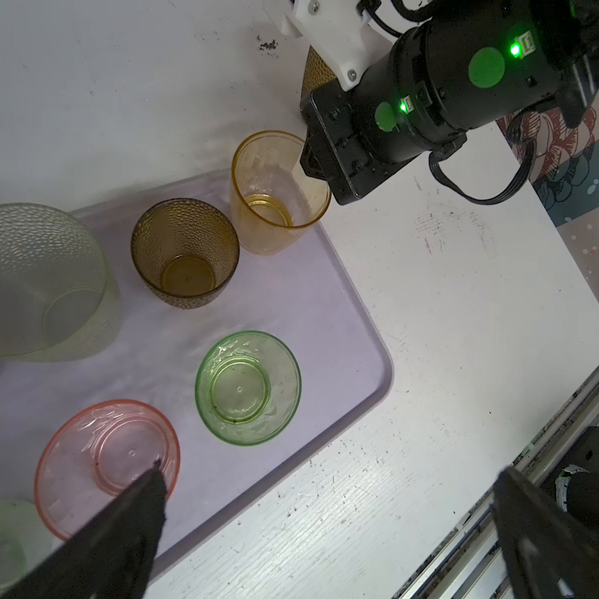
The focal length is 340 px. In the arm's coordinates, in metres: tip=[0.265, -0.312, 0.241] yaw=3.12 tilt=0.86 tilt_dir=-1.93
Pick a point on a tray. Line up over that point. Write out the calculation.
Tray: at (288, 294)
Spot straight below the gripper: (230, 439)
Error right in the image ≈ 0.045 m
Error up in the image ≈ 0.129 m
Image right, in the arm's axes = (cos(yaw), sin(yaw)) = (cos(3.12), sin(3.12)) = (-1.000, 0.022)
Image up, in the arm's axes = (-sin(yaw), cos(yaw)) = (-0.022, -1.000)
Move = error right × image right + error up × image up = 0.045 × (-1.000, 0.022) + 0.129 × (-0.022, -1.000) = (-0.048, -0.128) m
New position = tip + move = (0.265, -0.312) + (-0.048, -0.128) = (0.217, -0.440) m
Distance to move = √((-0.048)² + (-0.128)²) = 0.137 m
Lined up before the move (within 0.02 m)? 0.137 ≥ 0.02, so no
